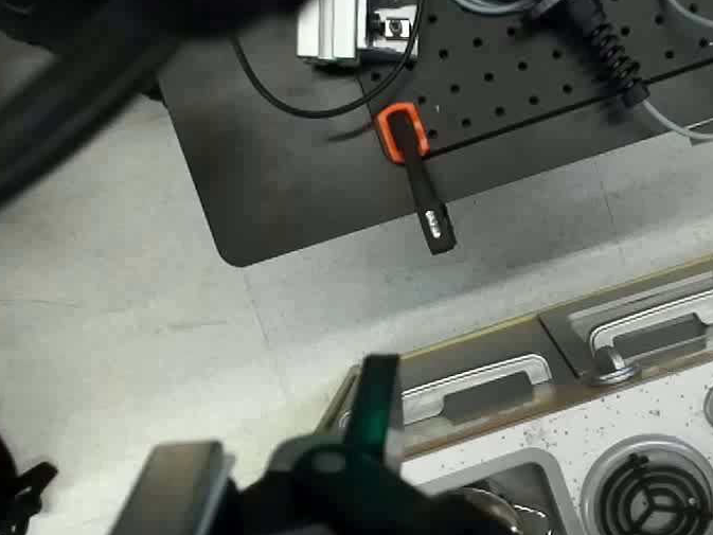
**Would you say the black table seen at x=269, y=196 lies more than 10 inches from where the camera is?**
Yes

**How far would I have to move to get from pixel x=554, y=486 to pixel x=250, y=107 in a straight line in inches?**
17 inches

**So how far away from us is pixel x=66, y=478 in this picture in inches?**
52 inches

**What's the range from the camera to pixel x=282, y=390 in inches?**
50 inches

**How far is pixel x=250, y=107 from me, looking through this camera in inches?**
22 inches

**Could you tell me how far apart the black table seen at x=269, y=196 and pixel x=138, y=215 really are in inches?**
29 inches

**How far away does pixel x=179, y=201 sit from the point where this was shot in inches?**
50 inches

